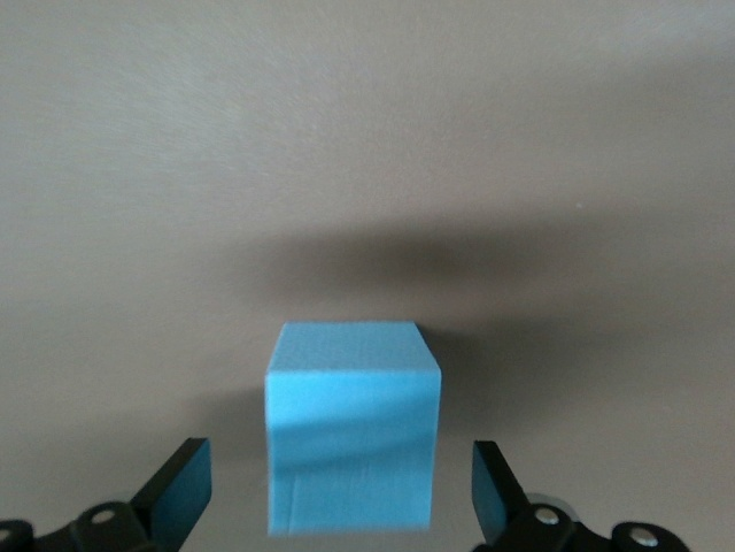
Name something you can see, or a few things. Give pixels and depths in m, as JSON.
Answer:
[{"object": "blue block", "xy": [354, 444], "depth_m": 0.144}]

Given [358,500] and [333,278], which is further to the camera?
[333,278]

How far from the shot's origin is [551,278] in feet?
0.67

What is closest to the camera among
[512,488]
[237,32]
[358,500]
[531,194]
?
[512,488]

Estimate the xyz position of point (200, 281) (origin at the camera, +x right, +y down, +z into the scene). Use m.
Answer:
(-0.073, 0.000, 0.190)

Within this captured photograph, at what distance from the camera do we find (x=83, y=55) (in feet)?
0.54

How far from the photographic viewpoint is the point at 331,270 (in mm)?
194

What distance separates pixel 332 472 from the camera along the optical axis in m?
0.14

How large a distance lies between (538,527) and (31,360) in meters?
0.21

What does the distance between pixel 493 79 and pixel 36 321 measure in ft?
0.71

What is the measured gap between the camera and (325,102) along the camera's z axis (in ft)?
0.58

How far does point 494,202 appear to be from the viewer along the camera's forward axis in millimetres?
193

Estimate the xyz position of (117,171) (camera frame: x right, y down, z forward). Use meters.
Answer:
(-0.101, -0.043, 0.176)

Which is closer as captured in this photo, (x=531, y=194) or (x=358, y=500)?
(x=358, y=500)

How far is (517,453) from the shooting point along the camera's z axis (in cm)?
22.4

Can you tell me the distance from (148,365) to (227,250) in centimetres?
6.4

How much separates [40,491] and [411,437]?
18.6 centimetres

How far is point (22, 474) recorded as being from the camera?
204 mm
